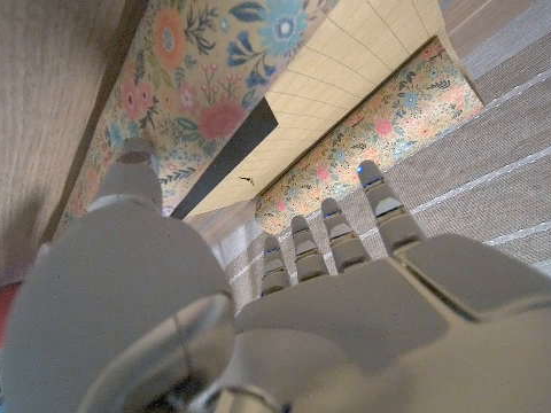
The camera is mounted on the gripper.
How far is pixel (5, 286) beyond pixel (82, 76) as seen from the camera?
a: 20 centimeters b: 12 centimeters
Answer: a
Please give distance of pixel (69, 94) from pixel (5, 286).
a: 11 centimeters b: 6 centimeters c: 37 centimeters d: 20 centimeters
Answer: c
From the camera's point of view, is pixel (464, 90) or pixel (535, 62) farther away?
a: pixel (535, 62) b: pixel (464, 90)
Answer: a
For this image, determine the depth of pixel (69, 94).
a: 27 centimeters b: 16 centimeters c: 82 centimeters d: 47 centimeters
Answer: b
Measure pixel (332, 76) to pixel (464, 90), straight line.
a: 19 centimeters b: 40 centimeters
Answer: a
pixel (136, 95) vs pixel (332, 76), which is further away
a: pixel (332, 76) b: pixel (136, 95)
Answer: a
